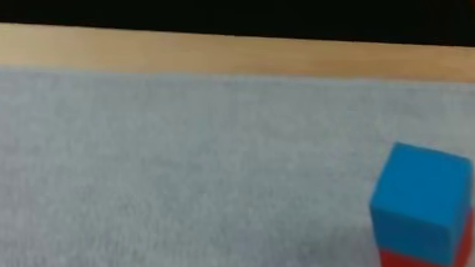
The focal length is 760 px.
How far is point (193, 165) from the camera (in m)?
0.48
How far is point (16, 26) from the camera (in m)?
0.59
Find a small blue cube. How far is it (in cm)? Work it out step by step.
Position in the image: (420, 202)
Edges: (405, 254), (436, 151)
Size in the image = sqrt((436 - 405)**2 + (254 - 151)**2) = 108 px
True size ~ 5.3 cm
Depth = focal length * true size / size in the image = 760 * 5.3 / 108 = 37.3 cm
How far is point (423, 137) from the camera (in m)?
0.47
